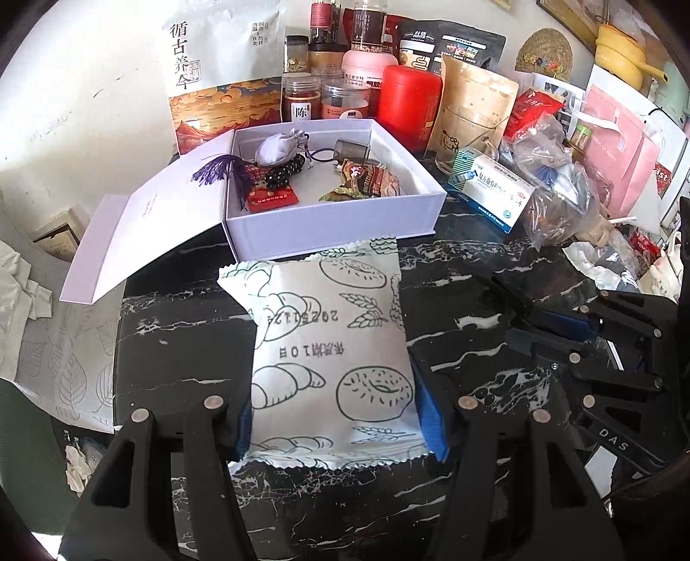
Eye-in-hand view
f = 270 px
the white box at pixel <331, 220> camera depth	244 millimetres.
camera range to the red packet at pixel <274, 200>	305 millimetres.
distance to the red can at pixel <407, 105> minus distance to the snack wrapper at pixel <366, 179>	76 millimetres.
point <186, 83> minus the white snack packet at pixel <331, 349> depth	174 millimetres.
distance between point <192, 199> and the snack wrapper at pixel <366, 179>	189 millimetres.
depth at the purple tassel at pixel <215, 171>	251 millimetres.
